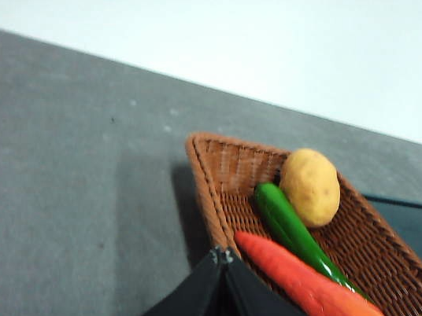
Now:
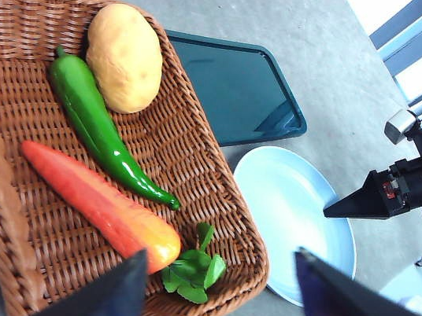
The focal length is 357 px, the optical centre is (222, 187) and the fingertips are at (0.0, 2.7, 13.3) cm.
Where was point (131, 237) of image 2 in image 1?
[335, 307]
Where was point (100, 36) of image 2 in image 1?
[291, 167]
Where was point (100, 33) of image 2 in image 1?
[291, 165]
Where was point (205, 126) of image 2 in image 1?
[390, 230]
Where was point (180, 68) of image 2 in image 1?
[356, 191]
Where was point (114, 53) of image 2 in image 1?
[302, 175]
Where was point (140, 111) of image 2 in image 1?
[322, 227]
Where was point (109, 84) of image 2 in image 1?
[298, 199]
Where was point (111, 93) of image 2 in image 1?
[300, 206]
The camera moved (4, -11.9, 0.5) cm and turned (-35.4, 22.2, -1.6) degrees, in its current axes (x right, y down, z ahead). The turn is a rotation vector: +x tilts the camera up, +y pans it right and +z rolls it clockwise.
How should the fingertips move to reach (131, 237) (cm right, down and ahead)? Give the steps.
Match in image 1: (335, 307)
Lens distortion: small
Without the rotation = (335, 307) rotated by (35.4, -22.2, 1.6) degrees = (188, 77)
Disparity in y = 77 − 237 = -160 px
Pixels from centre = 77 − 187 = -110 px
Depth = (focal length × move down − pixels from centre × move ahead) ÷ disparity = (357 × (-11.9) − (-110) × 0.5) ÷ (-160) = (-4248.3 − (-55)) ÷ (-160) = -4193.3 ÷ (-160) = 26.2 cm
Right of the camera = (x − centre x) × depth ÷ focal length = (131 − 222) × 26.2 ÷ 357 = -6.7 cm
Down from the camera = (y − centre y) × depth ÷ focal length = (237 − 187) × 26.2 ÷ 357 = 3.7 cm
From the fingertips = (right, down, depth) − fingertips = (-6.7, 3.7, 26.2) − (0.0, 2.7, 13.3) = (-6.7, 1.0, 12.9) cm
Between the fingers? no
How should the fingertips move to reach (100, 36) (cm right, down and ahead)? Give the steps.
Match in image 1: (291, 167)
Lens distortion: small
Without the rotation = (291, 167) rotated by (35.4, -22.2, 1.6) degrees = (150, -101)
Disparity in y = -101 − 36 = -137 px
Pixels from centre = -101 − 187 = -288 px
Depth = (focal length × move down − pixels from centre × move ahead) ÷ disparity = (357 × (-11.9) − (-288) × 0.5) ÷ (-137) = (-4248.3 − (-144)) ÷ (-137) = -4104.3 ÷ (-137) = 30.0 cm
Right of the camera = (x − centre x) × depth ÷ focal length = (100 − 222) × 30.0 ÷ 357 = -10.3 cm
Down from the camera = (y − centre y) × depth ÷ focal length = (36 − 187) × 30.0 ÷ 357 = -12.7 cm
From the fingertips = (right, down, depth) − fingertips = (-10.3, -12.7, 30.0) − (0.0, 2.7, 13.3) = (-10.3, -15.4, 16.7) cm
Between the fingers? no
